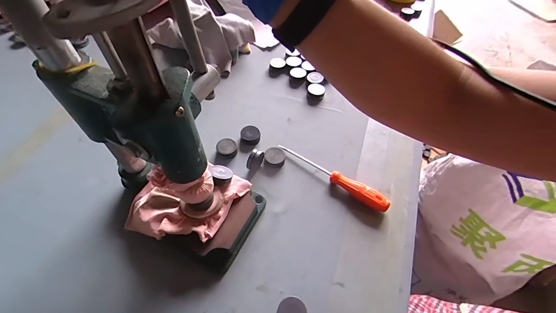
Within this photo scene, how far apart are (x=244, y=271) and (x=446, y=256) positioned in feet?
1.841

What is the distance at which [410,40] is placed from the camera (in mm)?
235

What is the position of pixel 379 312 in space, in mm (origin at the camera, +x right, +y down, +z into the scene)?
(116, 178, 313)

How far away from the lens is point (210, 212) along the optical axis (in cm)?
33.7

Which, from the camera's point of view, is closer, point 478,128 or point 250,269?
point 478,128

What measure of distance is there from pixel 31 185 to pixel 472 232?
0.802m

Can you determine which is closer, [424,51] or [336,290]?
[424,51]

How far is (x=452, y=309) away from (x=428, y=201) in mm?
345

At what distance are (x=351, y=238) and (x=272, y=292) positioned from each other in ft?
0.409

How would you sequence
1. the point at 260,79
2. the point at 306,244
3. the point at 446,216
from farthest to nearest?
the point at 446,216 → the point at 260,79 → the point at 306,244

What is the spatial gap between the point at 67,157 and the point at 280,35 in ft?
1.227

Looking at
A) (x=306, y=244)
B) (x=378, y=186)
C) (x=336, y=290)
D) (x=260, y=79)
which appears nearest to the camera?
(x=336, y=290)

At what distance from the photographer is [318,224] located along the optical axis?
38.1cm

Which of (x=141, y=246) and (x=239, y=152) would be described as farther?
(x=239, y=152)

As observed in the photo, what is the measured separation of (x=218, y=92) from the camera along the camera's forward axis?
0.542m

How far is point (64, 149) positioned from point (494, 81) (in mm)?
529

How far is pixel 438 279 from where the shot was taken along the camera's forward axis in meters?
0.695

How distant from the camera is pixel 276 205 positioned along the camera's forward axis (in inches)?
15.49

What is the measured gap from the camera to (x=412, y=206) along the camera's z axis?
39.9cm

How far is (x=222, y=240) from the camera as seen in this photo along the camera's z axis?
329 mm

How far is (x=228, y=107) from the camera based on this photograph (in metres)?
0.519

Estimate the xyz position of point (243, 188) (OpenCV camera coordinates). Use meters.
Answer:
(-0.047, 0.043, 0.371)

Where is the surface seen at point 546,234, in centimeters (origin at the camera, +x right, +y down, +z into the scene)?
(48.3, 14.1, 49.5)
